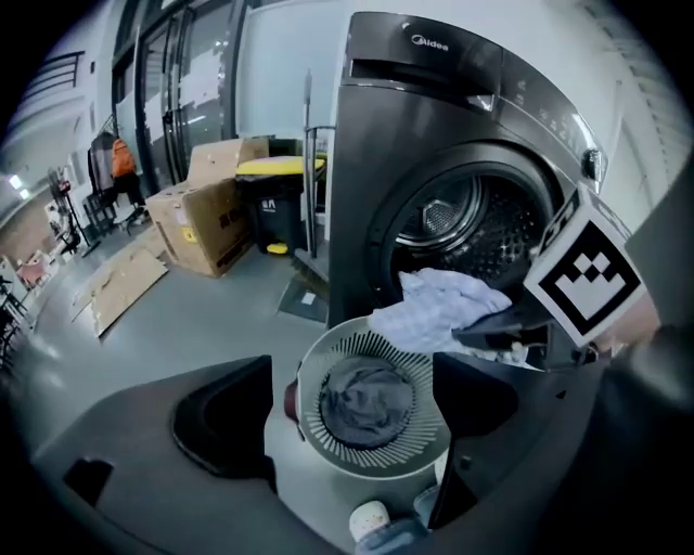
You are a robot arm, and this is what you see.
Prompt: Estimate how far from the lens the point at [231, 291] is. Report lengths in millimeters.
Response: 729 mm

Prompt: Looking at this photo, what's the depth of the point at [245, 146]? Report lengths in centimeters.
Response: 68.8 cm

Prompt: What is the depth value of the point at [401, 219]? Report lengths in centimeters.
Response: 25.5 cm

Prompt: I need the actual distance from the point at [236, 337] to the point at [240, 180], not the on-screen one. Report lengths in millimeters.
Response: 717 mm

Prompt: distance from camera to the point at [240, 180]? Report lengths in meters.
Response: 0.630 m

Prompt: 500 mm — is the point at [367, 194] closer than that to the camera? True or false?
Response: true

